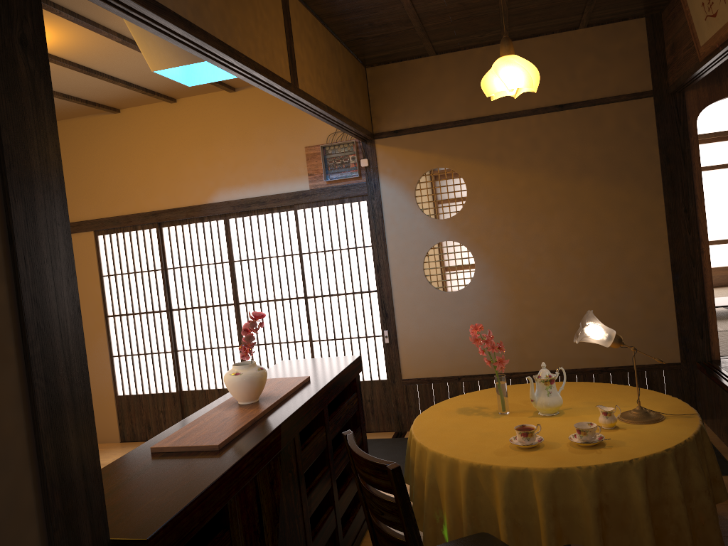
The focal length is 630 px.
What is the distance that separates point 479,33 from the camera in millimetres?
4640

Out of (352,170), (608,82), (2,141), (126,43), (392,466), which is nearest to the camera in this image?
(2,141)

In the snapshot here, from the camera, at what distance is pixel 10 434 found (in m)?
1.32

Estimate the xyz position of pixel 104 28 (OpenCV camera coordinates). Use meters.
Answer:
(-1.53, -1.34, 3.72)

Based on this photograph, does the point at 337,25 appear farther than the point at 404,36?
No

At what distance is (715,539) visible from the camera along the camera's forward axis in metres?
2.49

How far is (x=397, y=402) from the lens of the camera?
5.26 meters

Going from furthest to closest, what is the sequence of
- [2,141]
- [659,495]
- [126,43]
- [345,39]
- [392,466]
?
1. [345,39]
2. [126,43]
3. [659,495]
4. [392,466]
5. [2,141]

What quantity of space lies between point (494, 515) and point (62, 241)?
1.91 metres

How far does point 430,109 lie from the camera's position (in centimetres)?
508

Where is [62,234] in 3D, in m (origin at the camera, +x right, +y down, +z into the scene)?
(-0.73, -0.05, 1.52)

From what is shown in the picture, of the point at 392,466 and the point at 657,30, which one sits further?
the point at 657,30

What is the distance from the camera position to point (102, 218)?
583 centimetres

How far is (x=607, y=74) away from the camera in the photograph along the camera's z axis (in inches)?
187

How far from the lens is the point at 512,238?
4.99m

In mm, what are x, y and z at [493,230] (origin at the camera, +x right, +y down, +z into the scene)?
(1033, -192, 5016)

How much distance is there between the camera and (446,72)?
5.04 metres

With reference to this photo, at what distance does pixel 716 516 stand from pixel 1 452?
8.31 feet

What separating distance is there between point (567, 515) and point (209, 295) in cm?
620

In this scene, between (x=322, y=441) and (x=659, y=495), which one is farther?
(x=322, y=441)

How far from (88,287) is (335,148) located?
2713 millimetres

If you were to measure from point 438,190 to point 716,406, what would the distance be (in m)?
12.1

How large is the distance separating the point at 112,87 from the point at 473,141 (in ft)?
9.51
